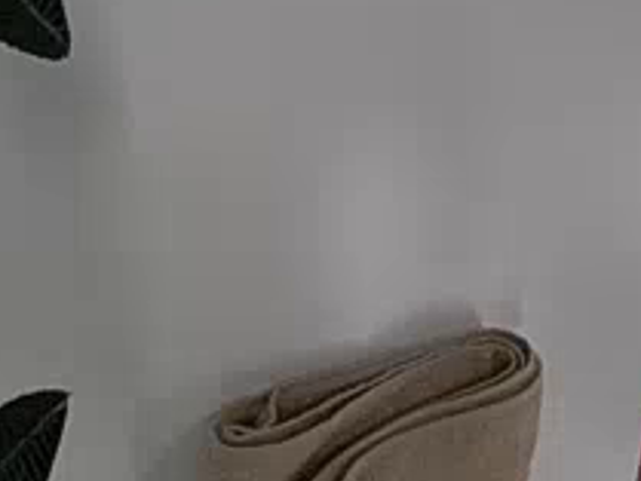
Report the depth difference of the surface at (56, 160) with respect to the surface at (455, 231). Approx. -12.7 centimetres
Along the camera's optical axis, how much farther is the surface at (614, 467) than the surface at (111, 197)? Approx. 31.7 centimetres
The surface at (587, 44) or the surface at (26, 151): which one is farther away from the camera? The surface at (587, 44)
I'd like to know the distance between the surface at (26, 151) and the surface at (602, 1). Approx. 32.0 centimetres
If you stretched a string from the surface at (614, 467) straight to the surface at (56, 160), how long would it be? Approx. 53.6 centimetres
